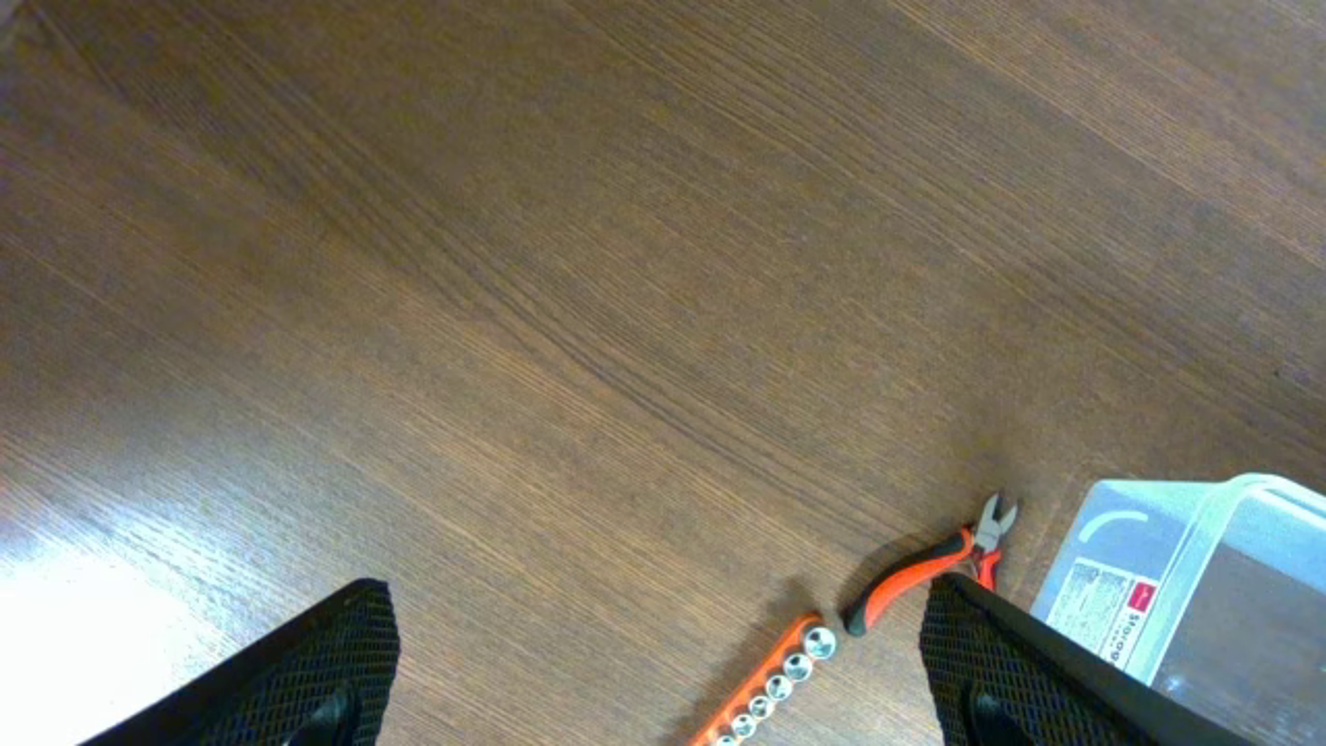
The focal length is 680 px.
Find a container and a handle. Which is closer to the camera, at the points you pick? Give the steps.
Container: pixel (1186, 583), depth ≈ 26.7 cm
Handle: pixel (891, 579), depth ≈ 35.2 cm
Compare the depths: 26.7 < 35.2
Closer to the camera: container
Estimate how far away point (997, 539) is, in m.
0.357
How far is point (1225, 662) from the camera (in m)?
0.362
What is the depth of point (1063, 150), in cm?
38.3
